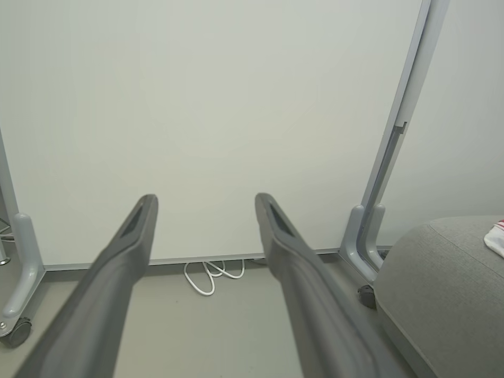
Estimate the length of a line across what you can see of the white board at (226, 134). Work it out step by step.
True size ≈ 96.1 cm
Edge pixels: (2, 134), (381, 134)
Apparent size = 381 - 2 = 379 px
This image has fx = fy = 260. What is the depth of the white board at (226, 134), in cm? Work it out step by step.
Distance = focal length * true size / apparent size = 260 * 96.1 / 379 = 65.9 cm
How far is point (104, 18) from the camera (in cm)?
51.7
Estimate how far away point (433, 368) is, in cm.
46.7
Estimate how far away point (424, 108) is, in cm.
72.0
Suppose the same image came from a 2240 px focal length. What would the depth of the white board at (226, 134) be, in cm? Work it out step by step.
Distance = focal length * true size / apparent size = 2240 * 96.1 / 379 = 568.0 cm
